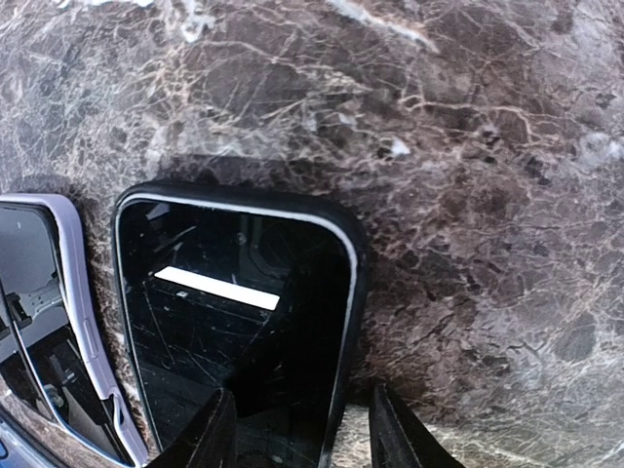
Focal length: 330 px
The camera sees pixel 55,346 at a depth of 120 mm.
The range from the camera to pixel 168,298 is 91 mm.
The distance from the camera to pixel 564,153 comes out to 64 mm.
Measured from the camera, the farther of pixel 27,360 and pixel 432,255 is pixel 27,360.
From where the picture was taken, pixel 582,157 is about 62 mm away.
The estimated depth of pixel 544,193 from the camera is 68 mm.
The 3D distance between pixel 582,157 and pixel 27,360 comes to 259 mm.
